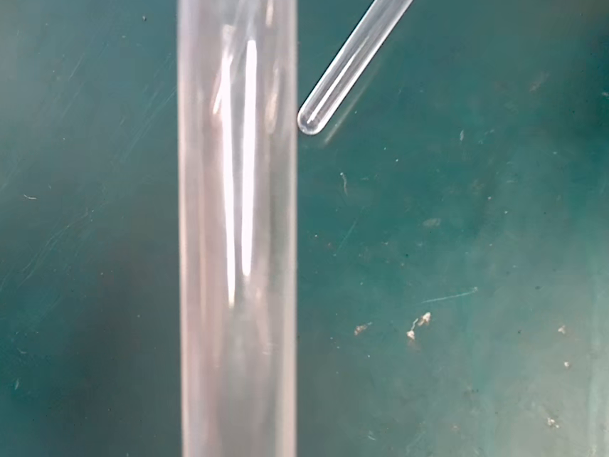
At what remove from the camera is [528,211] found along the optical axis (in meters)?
0.210

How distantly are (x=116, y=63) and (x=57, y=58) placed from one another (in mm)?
43

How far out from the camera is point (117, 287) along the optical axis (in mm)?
230

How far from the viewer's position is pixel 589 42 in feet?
0.754

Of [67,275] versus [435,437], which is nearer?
[435,437]

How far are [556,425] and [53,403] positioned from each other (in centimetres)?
22.0

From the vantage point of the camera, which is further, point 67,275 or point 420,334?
point 67,275

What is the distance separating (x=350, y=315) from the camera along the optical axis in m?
0.208

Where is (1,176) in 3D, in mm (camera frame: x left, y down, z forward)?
(179, -28, 266)

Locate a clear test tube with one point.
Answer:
[238,275]

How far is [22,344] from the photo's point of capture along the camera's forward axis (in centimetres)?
22.9

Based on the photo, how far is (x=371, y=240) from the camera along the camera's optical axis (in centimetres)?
21.7

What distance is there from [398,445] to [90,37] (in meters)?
0.267

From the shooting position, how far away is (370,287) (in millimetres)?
210

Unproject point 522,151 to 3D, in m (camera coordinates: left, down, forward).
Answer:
(-0.088, -0.027, 0.219)

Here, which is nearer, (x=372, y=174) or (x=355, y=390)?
(x=355, y=390)

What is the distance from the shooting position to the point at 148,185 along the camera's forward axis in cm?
24.6

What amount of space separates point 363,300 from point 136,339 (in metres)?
0.109
